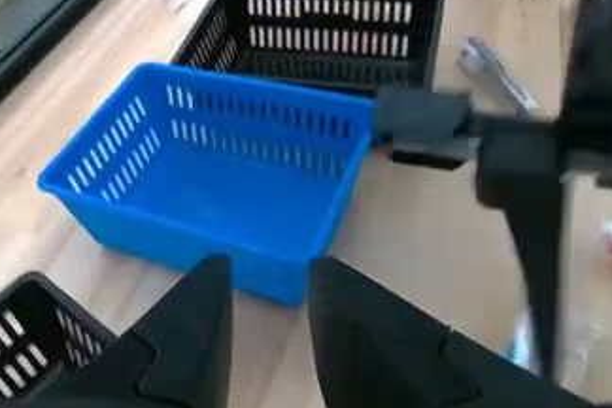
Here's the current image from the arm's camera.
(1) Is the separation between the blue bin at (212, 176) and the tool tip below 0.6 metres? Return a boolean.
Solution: true
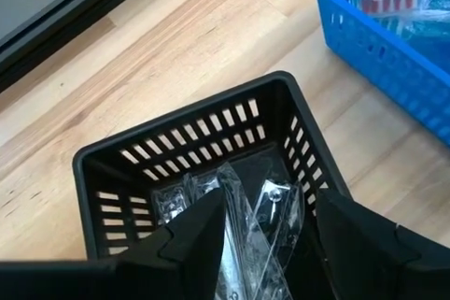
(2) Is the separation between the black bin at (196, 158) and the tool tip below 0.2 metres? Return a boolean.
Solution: true
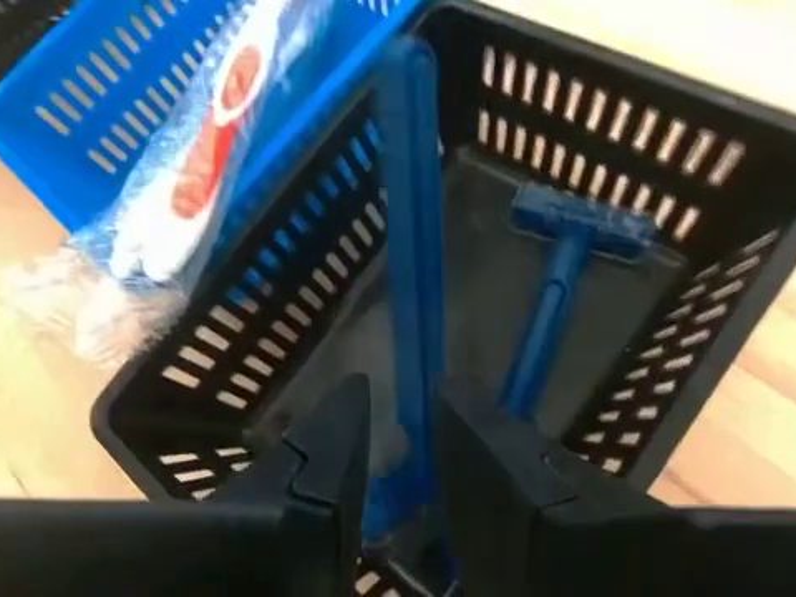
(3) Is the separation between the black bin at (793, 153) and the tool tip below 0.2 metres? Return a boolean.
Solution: true
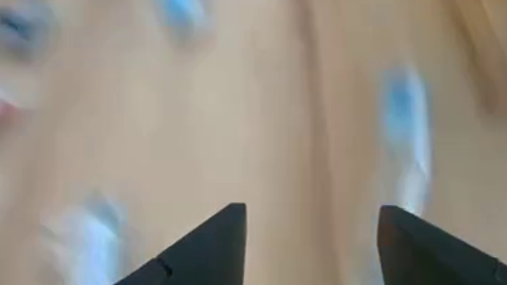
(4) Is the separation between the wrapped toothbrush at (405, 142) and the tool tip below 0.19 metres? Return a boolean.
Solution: true
